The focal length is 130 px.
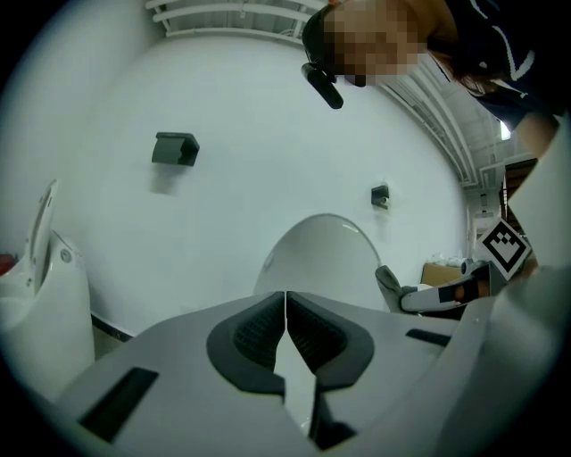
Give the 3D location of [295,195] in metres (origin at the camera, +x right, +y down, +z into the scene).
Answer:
(0.045, -0.154, 0.639)

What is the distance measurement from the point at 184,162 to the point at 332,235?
27.59 inches

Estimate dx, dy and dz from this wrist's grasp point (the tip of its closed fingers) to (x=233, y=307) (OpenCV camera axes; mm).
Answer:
(-43, 0, -32)

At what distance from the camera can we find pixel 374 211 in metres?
0.78

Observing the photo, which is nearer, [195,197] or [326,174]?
[195,197]

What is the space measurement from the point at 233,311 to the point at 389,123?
5.642 ft

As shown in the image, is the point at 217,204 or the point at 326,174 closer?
the point at 217,204

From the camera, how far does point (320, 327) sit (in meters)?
0.07

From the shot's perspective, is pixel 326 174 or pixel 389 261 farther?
pixel 389 261

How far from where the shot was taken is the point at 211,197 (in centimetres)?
54.1

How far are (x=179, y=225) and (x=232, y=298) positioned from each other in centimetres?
39.8

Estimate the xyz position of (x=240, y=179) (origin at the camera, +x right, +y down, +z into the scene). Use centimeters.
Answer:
(-20.8, -21.4, 57.7)

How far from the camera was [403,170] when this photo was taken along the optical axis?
36.39 inches

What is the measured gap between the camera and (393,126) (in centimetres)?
94.9

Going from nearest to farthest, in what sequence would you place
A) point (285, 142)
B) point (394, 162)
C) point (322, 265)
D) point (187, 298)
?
point (322, 265), point (187, 298), point (285, 142), point (394, 162)

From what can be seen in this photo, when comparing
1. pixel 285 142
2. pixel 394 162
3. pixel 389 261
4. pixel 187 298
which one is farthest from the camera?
pixel 394 162

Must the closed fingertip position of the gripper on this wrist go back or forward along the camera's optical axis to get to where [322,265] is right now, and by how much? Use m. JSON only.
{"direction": "forward", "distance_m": 0.188}

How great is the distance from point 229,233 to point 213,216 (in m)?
0.10

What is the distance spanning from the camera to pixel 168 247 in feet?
1.57

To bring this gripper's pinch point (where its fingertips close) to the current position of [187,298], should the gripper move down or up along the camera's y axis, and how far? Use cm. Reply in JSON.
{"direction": "down", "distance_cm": 27.0}

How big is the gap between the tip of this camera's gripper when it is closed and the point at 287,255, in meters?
0.17

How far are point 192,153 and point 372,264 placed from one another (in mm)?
846

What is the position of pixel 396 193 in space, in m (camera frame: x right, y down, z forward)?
(0.863, -0.264, 0.868)

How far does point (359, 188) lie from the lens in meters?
0.75

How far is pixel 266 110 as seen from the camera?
2.050 feet

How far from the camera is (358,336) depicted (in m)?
0.05

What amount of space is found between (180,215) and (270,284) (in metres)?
0.52
